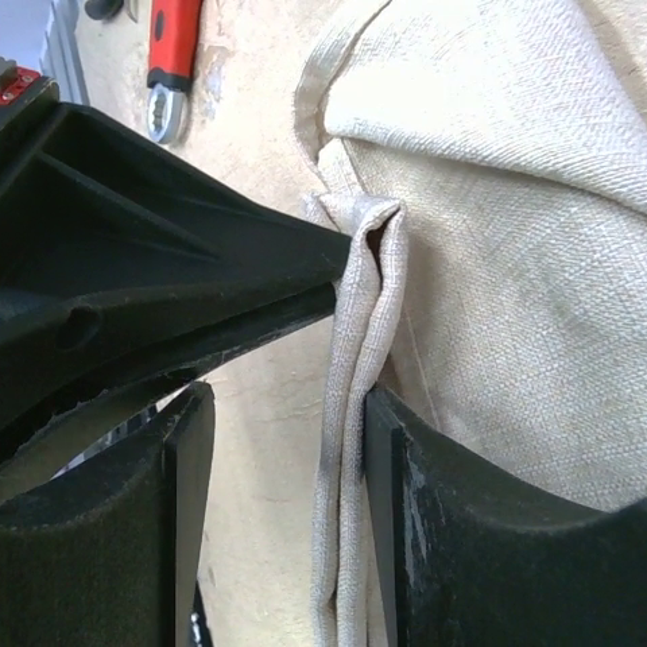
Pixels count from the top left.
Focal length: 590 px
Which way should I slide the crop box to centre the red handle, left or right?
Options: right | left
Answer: left
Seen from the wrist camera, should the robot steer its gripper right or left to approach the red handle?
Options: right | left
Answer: left
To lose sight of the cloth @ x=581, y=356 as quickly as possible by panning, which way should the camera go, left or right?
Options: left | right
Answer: left
